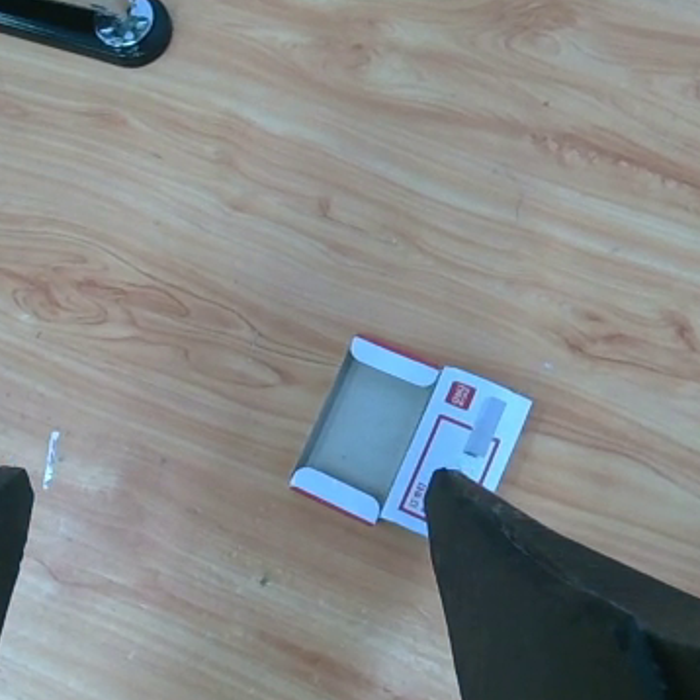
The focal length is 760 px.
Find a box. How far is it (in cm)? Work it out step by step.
Position in the image: (405, 417)
Endpoints: (325, 406), (496, 482)
Size in pixels = √((496 - 325)² + (482 - 406)²) = 187 px
Real size ≈ 7.7 cm
Depth = focal length · real size / size in pixels = 760 · 7.7 / 187 = 31.3 cm
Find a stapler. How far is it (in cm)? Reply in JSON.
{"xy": [71, 2], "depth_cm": 34.9}
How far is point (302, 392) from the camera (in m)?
0.331
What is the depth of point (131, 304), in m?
0.345
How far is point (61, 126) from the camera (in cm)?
36.3
